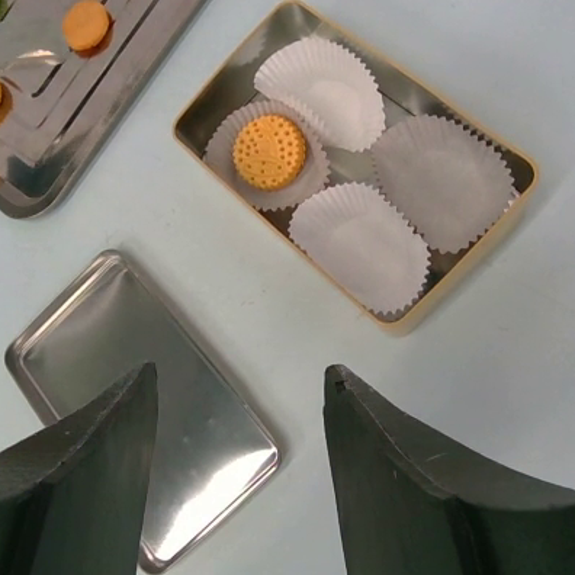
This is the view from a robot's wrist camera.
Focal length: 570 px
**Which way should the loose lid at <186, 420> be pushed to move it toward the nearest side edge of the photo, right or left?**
left

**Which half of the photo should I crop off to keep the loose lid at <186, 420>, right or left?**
right

